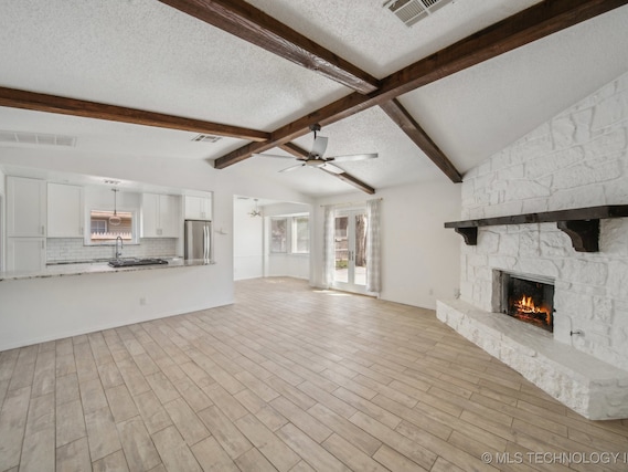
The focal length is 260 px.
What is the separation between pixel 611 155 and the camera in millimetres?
2085

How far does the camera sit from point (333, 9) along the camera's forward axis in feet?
5.41

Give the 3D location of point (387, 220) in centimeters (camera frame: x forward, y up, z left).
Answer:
(579, 35, -169)

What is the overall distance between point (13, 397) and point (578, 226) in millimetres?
5146

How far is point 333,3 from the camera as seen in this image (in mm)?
1611

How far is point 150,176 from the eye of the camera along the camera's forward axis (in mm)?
4526

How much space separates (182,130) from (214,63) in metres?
1.49

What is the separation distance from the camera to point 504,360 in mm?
2758

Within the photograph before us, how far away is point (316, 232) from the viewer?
7.45 metres

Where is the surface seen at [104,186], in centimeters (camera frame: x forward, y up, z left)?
(558, 101, 421)

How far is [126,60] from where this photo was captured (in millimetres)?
2026

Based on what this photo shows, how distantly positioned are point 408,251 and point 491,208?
6.64 feet

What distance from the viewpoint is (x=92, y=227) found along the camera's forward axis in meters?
5.77

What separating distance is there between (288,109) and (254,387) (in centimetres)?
298

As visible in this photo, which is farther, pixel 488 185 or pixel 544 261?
pixel 488 185

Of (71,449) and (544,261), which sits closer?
(71,449)

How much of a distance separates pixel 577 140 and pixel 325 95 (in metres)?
2.52

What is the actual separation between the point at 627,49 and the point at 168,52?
3377 mm

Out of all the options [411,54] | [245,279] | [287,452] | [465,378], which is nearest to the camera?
[287,452]

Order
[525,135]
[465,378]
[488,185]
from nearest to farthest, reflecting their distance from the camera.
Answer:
1. [465,378]
2. [525,135]
3. [488,185]

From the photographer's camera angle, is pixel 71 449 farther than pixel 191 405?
No

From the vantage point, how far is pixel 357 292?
6491 millimetres

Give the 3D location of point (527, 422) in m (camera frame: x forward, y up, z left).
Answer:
(1.90, -1.42, -1.63)
